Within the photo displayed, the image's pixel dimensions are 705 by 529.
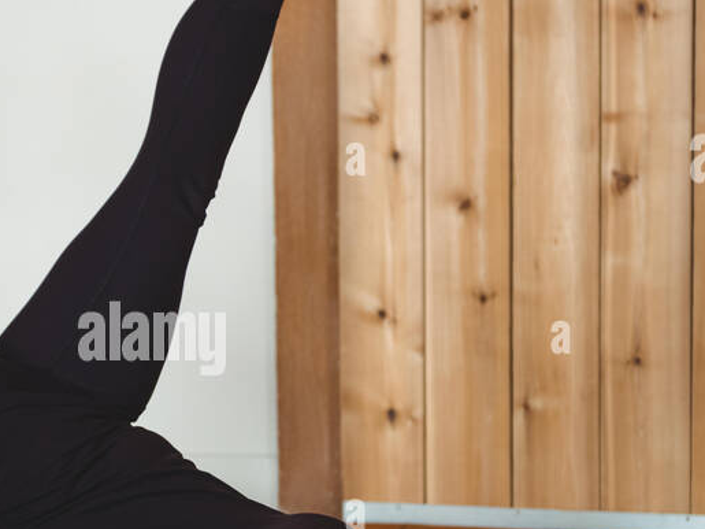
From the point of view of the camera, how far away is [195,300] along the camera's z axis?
4.15m

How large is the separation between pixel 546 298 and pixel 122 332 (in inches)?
60.8

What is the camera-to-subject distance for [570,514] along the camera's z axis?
158 inches

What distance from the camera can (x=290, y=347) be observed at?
4.07 metres

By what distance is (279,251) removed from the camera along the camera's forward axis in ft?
13.3

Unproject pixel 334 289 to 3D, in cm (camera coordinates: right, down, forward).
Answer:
(-4, 6, 408)

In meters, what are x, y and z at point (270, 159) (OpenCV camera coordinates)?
(-0.19, -0.24, 4.12)

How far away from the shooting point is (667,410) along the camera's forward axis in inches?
155

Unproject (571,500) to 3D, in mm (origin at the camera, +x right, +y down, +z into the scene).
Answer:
(488, 530, 4005)

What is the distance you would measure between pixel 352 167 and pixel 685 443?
96 centimetres

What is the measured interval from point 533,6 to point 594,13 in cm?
13

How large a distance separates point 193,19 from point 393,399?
1648 mm

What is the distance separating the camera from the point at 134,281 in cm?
265

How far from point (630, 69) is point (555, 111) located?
18cm

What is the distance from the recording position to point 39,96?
13.8 feet

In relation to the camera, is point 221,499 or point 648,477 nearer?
point 221,499

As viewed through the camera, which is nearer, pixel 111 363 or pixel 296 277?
pixel 111 363

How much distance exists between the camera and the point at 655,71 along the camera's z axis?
12.9ft

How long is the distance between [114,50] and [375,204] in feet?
2.36

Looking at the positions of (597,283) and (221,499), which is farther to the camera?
(597,283)

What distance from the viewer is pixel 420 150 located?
4.06m
